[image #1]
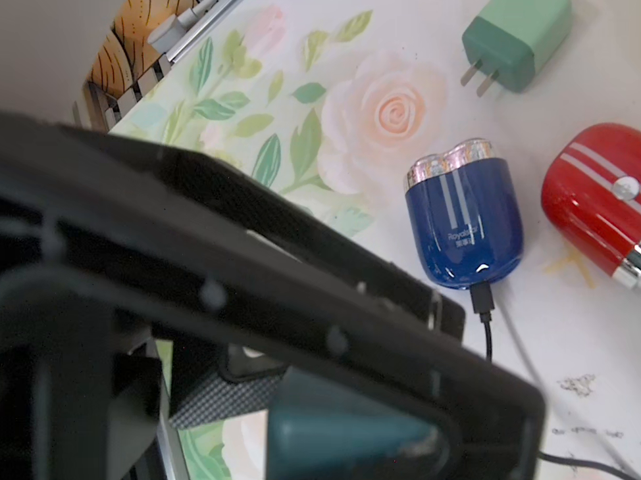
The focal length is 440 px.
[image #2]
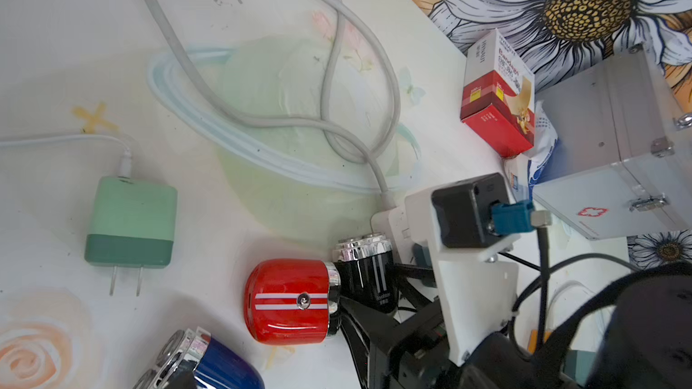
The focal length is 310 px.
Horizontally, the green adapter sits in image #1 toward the right.
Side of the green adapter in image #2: left.
